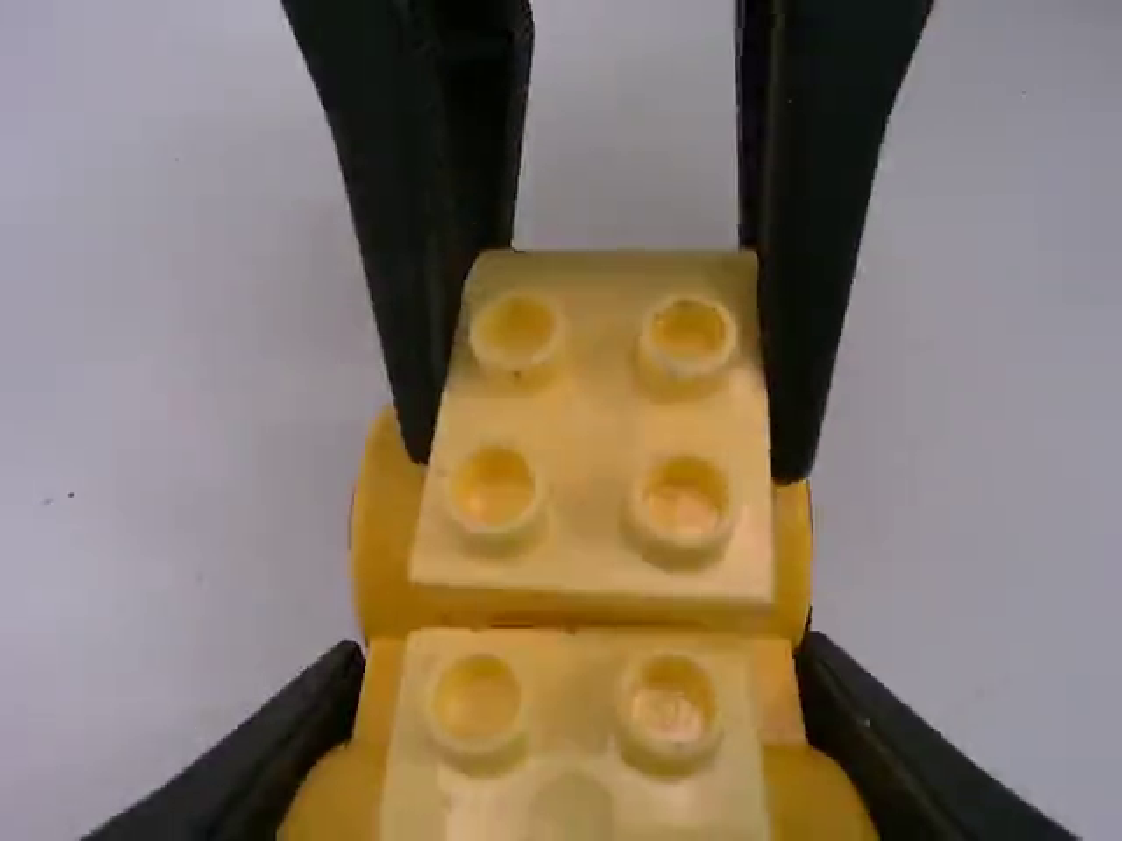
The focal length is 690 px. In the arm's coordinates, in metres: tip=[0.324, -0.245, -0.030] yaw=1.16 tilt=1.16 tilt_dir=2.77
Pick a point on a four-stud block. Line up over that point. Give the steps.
Four-stud block: at (596, 440)
Where the gripper would land: (579, 675)
Error right in the image ≈ 0.006 m
Error up in the image ≈ 0.006 m
Image right, in the arm's axes = (cos(yaw), sin(yaw)) = (cos(1.16), sin(1.16)) = (0.399, 0.917)
Image up, in the arm's axes = (-sin(yaw), cos(yaw)) = (-0.917, 0.399)
Move = error right × image right + error up × image up = 0.006 × (0.399, 0.917) + 0.006 × (-0.917, 0.399) = (-0.003, 0.008) m
New position = tip + move = (0.324, -0.245) + (-0.003, 0.008) = (0.321, -0.237) m
Distance to move = √((-0.003)² + 0.008²) = 0.009 m
Already lined up (within 0.02 m)? 0.009 < 0.02, so yes
